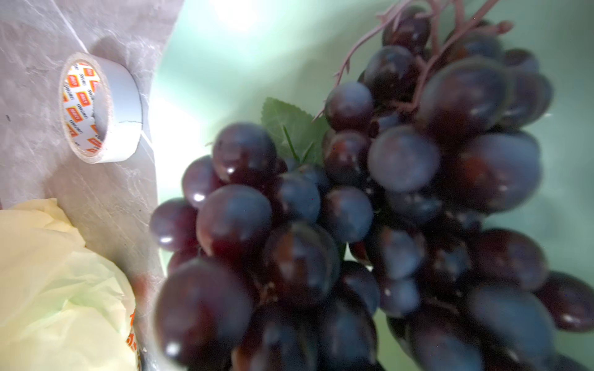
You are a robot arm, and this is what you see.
<question>Say the depth of the spot at (199,32).
a: 5cm
b: 9cm
c: 16cm
d: 28cm</question>
<answer>b</answer>
<question>Say the depth of the spot at (114,134).
a: 18cm
b: 26cm
c: 37cm
d: 13cm</question>
<answer>a</answer>
<question>Say the depth of the spot at (116,279).
a: 19cm
b: 13cm
c: 42cm
d: 28cm</question>
<answer>a</answer>
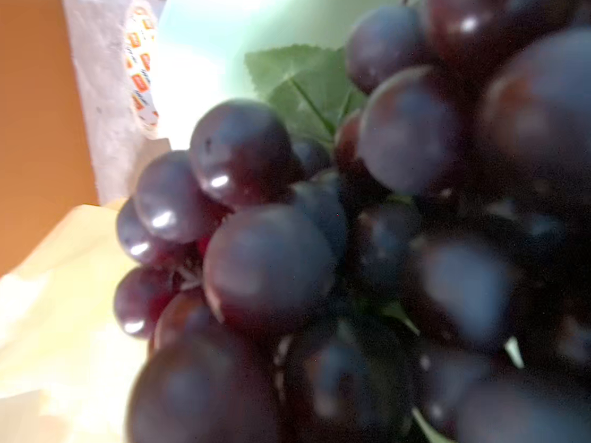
<question>Say the depth of the spot at (97,408).
a: 6cm
b: 20cm
c: 11cm</question>
<answer>b</answer>
<question>Say the depth of the spot at (97,24).
a: 9cm
b: 19cm
c: 41cm</question>
<answer>c</answer>
<question>Say the depth of the spot at (124,89).
a: 72cm
b: 136cm
c: 38cm</question>
<answer>c</answer>
